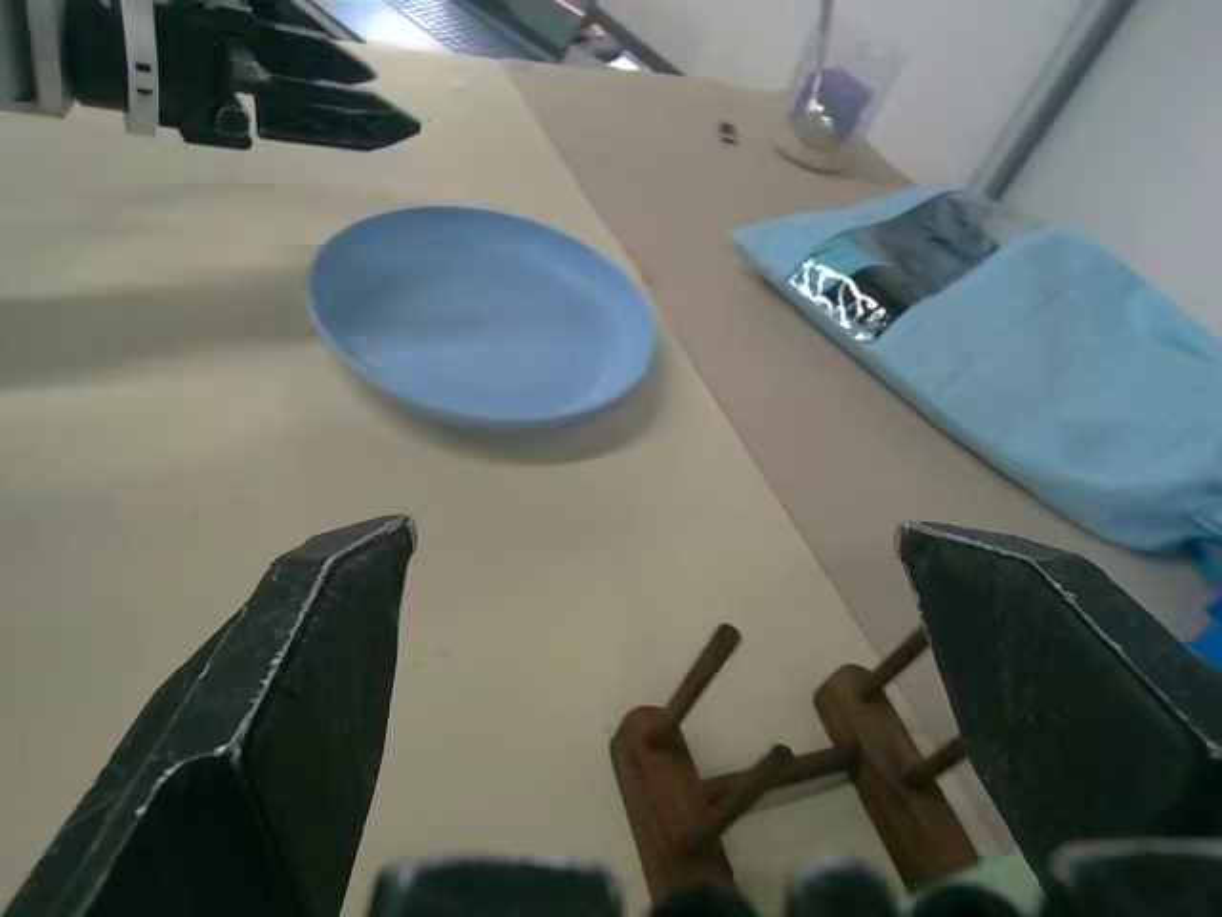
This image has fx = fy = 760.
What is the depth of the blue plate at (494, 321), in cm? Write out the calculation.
Physical size ≈ 18.2 cm
Opposite edges: (313, 276), (650, 361)
Apparent size = √((650 - 313)² + (361 - 276)²) = 348 px
Depth = focal length · physical size / apparent size = 760 · 18.2 / 348 = 39.7 cm
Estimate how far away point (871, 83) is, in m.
0.676
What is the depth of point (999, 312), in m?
0.494
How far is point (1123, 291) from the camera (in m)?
0.531
